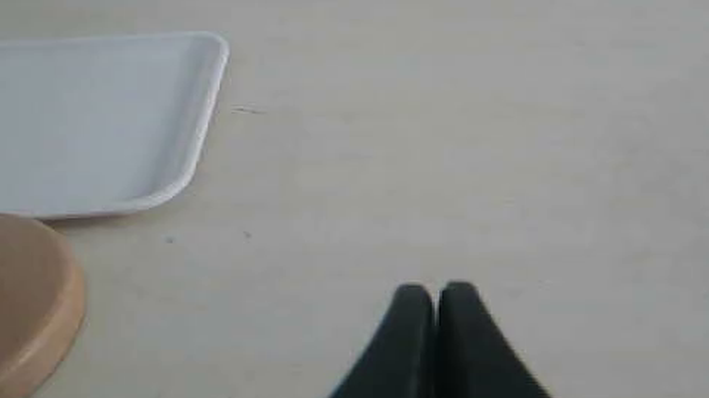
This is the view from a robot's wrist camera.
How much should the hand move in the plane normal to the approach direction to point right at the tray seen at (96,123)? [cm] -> 21.9 centimetres left, 8.2 centimetres down.
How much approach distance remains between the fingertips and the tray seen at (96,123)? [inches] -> ~13.7 inches.
